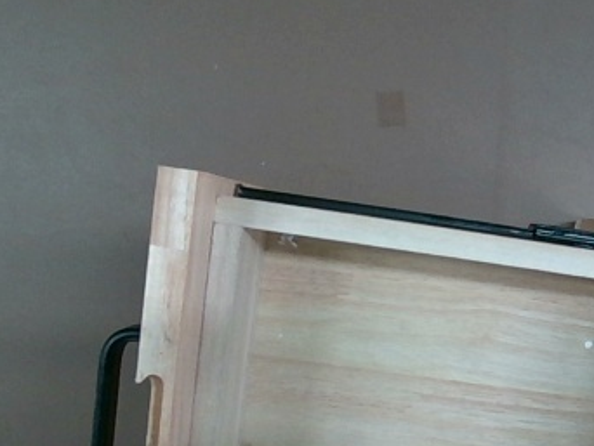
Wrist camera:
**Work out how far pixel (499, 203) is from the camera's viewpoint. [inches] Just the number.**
23

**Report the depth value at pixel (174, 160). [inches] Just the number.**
24

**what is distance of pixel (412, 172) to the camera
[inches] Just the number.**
23

